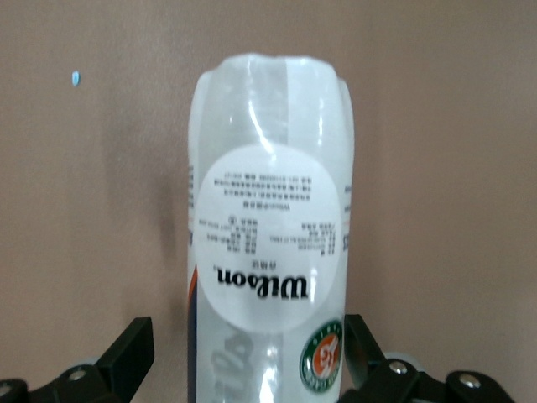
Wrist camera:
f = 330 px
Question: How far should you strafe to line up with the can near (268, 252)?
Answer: Maybe 0.010 meters to the right.

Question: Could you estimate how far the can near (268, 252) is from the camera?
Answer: About 0.118 meters.

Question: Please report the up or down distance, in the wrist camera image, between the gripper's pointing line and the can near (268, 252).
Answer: The can near (268, 252) is 0.047 meters up.

